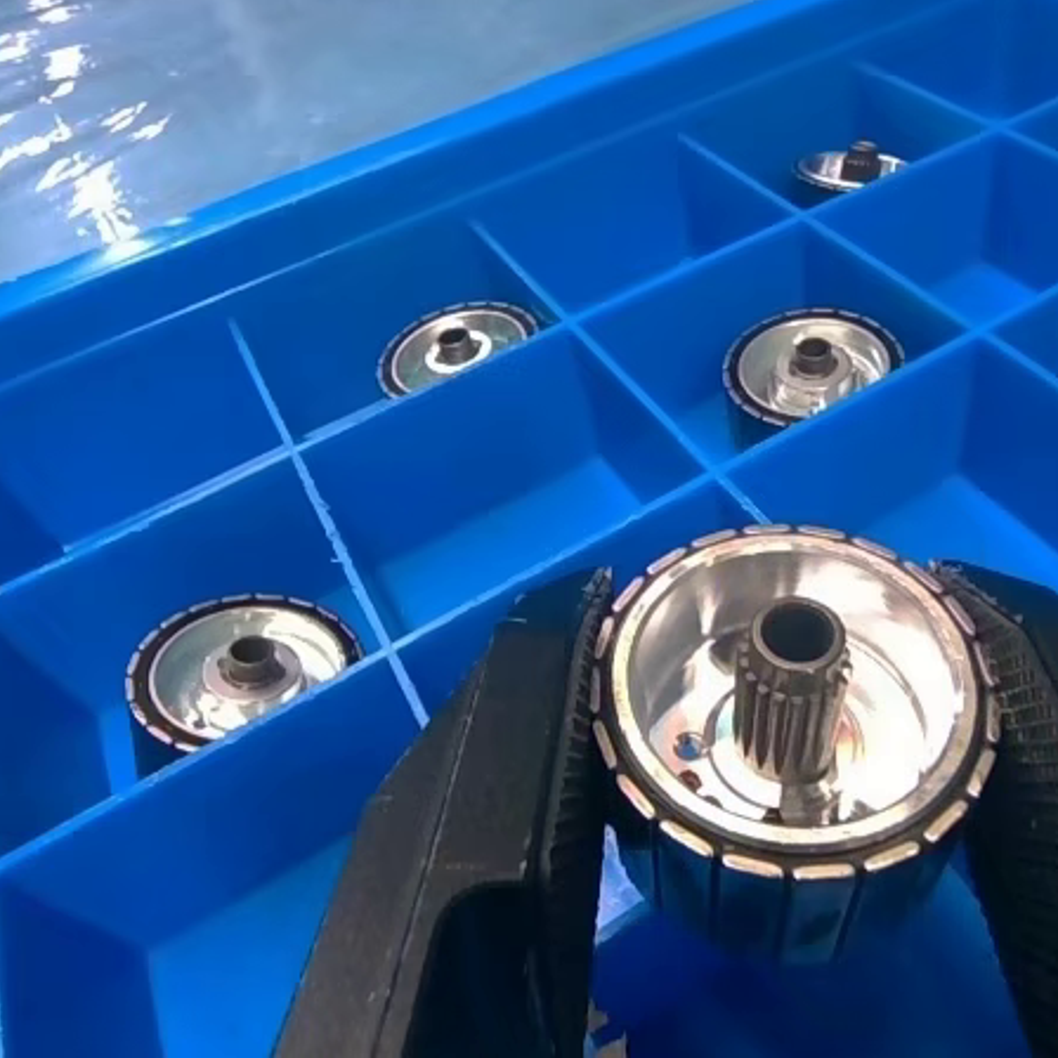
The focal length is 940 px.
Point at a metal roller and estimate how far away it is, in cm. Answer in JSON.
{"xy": [785, 738], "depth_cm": 7.4}
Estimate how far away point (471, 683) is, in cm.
7.5
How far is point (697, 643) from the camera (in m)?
0.083
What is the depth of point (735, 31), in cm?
20.6
